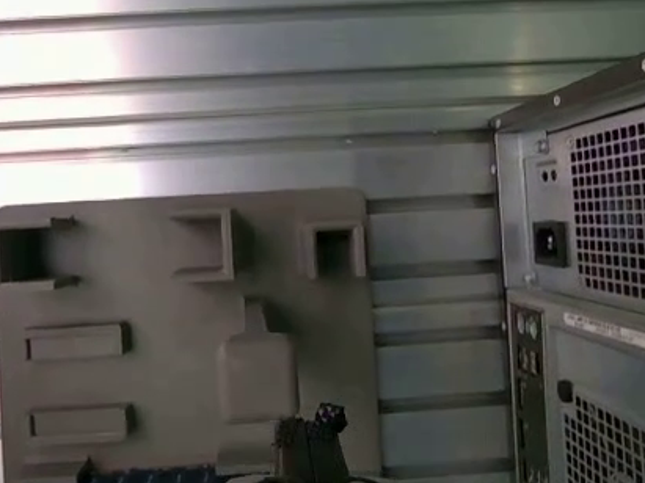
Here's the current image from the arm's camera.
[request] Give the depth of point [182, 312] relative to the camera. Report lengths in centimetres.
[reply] 35.8
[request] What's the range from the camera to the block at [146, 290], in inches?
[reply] 14.0
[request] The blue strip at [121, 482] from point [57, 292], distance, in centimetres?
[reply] 11.2
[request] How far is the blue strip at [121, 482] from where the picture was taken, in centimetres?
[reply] 34.3
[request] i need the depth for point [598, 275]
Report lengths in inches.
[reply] 11.9
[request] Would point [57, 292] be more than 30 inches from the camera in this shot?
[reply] No
